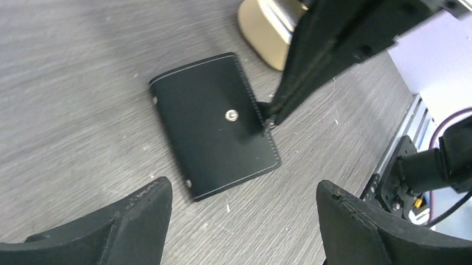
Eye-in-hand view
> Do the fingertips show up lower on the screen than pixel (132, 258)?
no
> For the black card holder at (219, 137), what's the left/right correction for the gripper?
left 2.0 cm
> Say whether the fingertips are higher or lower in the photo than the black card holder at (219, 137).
lower
